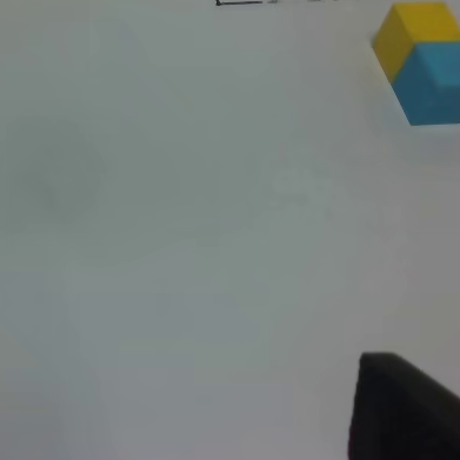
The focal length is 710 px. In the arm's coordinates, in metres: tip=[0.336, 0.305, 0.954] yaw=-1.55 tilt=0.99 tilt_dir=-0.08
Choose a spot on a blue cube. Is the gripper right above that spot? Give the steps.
Blue cube: at (441, 81)
Spot straight below the gripper: below the image
Offset right in the image ≈ 0.230 m
Offset up in the image ≈ 0.266 m
Image right, in the arm's axes = (cos(yaw), sin(yaw)) = (cos(-1.55), sin(-1.55)) = (0.021, -1.000)
Image up, in the arm's axes = (-sin(yaw), cos(yaw)) = (1.000, 0.021)
Move = offset right × image right + offset up × image up = 0.230 × (0.021, -1.000) + 0.266 × (1.000, 0.021) = (0.271, -0.224) m
New position = tip + move = (0.336, 0.305) + (0.271, -0.224) = (0.607, 0.081) m
Length of the move = √(0.271² + (-0.224)²) = 0.352 m
Lined up (within 0.02 m)? 0.352 ≥ 0.02, so no
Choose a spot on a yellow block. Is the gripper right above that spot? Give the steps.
Yellow block: at (413, 22)
Spot straight below the gripper: below the image
Offset right in the image ≈ 0.226 m
Offset up in the image ≈ 0.321 m
Image right, in the arm's axes = (cos(yaw), sin(yaw)) = (cos(-1.55), sin(-1.55)) = (0.021, -1.000)
Image up, in the arm's axes = (-sin(yaw), cos(yaw)) = (1.000, 0.021)
Move = offset right × image right + offset up × image up = 0.226 × (0.021, -1.000) + 0.321 × (1.000, 0.021) = (0.326, -0.219) m
New position = tip + move = (0.336, 0.305) + (0.326, -0.219) = (0.662, 0.086) m
Length of the move = √(0.326² + (-0.219)²) = 0.393 m
Lined up (within 0.02 m)? 0.393 ≥ 0.02, so no
